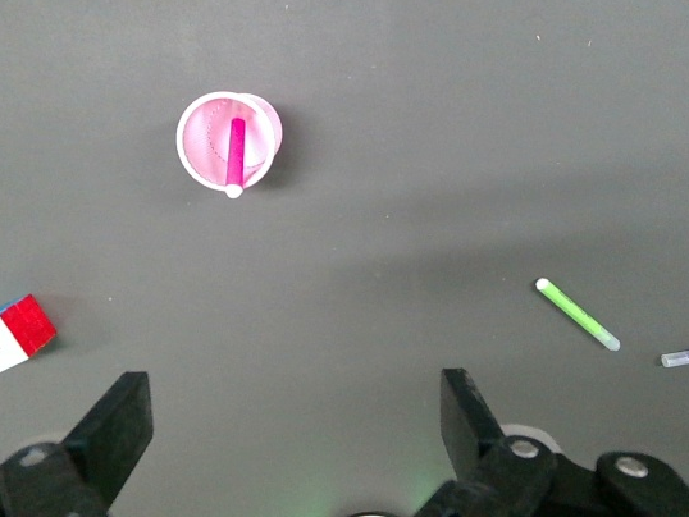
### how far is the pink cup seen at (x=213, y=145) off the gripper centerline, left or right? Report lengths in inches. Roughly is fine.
The lateral shift required before the jaws line up with the pink cup seen at (x=213, y=145) is 5 inches to the left.

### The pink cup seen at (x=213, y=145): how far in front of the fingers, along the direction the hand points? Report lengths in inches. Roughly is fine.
The forward offset of the pink cup seen at (x=213, y=145) from the gripper's fingertips along the approach axis is 15 inches.

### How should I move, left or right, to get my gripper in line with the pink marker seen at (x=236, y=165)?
In the photo, the pink marker seen at (x=236, y=165) is found to the left of the gripper.

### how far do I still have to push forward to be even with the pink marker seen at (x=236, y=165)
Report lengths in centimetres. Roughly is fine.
Depth-wise, along the approach, the pink marker seen at (x=236, y=165) lies in front of the fingers by 30 centimetres.

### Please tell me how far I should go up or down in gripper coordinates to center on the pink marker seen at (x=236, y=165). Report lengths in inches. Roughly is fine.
The TCP, moving up or down in the gripper's own frame to center on the pink marker seen at (x=236, y=165), needs to go 3 inches up.

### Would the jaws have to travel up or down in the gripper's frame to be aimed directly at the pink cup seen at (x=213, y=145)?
To aim directly at the pink cup seen at (x=213, y=145), the end effector must shift, in its own frame, up.

